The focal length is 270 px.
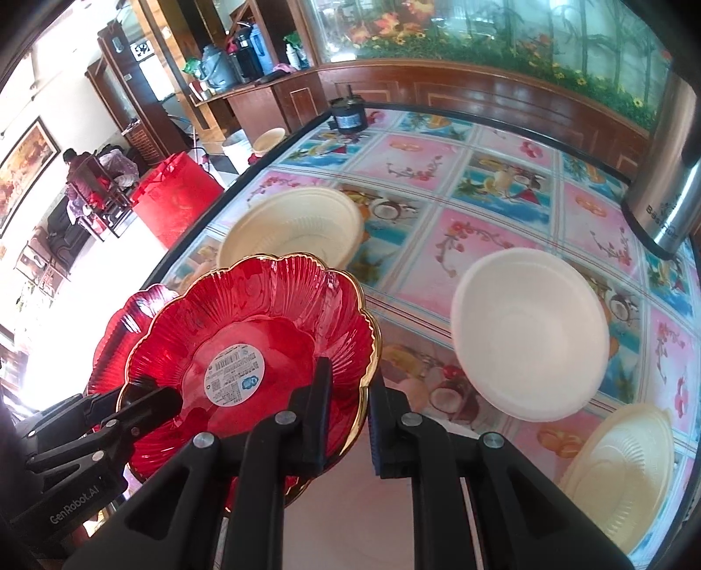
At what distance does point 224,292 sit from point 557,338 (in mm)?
260

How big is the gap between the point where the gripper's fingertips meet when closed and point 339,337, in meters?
0.018

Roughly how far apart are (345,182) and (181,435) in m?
0.330

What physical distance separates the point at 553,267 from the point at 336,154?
34.4cm

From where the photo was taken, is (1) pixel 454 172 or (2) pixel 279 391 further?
(1) pixel 454 172

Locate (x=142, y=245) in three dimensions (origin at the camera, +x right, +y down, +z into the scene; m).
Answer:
(-1.785, -0.449, 1.814)

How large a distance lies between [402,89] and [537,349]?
1.187 m

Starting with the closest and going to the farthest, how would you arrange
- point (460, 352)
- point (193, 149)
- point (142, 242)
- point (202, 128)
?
point (460, 352) → point (202, 128) → point (142, 242) → point (193, 149)

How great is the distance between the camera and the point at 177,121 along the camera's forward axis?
8.329 feet

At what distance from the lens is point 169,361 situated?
15.0cm

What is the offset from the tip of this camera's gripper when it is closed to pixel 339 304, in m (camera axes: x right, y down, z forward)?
(-0.005, -0.033, 0.009)

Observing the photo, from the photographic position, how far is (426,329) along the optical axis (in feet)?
0.703

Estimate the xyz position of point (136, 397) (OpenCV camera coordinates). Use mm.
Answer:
(-132, 62, 121)

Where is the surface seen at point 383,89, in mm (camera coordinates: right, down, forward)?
(158, -929, 943)

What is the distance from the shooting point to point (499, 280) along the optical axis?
0.186 m

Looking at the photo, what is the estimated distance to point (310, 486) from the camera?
16.9 cm

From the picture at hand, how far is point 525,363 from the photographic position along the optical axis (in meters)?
0.178

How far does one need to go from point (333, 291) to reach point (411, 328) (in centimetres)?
10.0

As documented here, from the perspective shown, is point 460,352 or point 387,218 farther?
point 387,218

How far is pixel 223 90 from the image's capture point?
1.153 metres

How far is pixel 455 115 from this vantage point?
38.2 centimetres

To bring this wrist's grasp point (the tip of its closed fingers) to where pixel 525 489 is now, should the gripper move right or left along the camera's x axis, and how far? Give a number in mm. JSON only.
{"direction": "right", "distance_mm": 45}

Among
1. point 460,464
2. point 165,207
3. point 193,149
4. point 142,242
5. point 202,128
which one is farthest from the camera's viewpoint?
point 193,149

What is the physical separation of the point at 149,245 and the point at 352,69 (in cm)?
196.6

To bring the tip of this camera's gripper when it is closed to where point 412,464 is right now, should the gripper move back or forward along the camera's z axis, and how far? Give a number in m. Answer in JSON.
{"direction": "back", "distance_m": 0.065}

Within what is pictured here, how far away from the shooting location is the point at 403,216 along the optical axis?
282 mm
